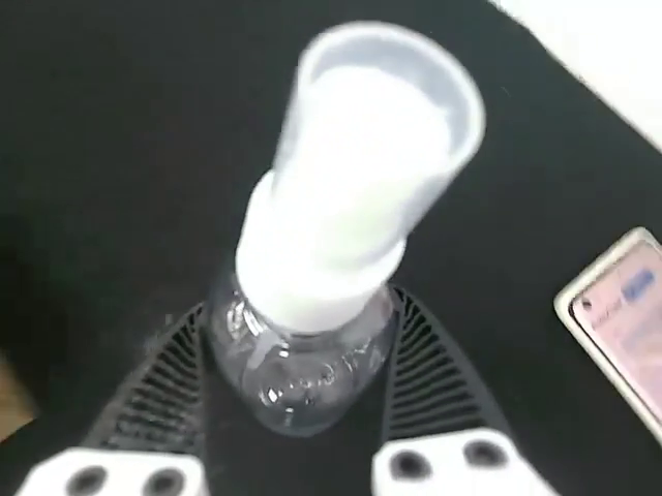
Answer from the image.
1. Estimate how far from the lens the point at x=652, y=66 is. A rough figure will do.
Approx. 0.28 m
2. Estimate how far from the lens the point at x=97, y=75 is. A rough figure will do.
Approx. 0.23 m
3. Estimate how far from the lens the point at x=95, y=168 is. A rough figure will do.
Approx. 0.21 m
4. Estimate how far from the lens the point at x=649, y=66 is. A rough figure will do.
Approx. 0.28 m
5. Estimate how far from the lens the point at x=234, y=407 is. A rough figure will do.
Approx. 0.18 m
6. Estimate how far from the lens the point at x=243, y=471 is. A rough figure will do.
Approx. 0.17 m
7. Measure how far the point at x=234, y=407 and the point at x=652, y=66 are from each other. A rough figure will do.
Approx. 0.30 m
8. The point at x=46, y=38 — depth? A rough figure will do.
Approx. 0.24 m
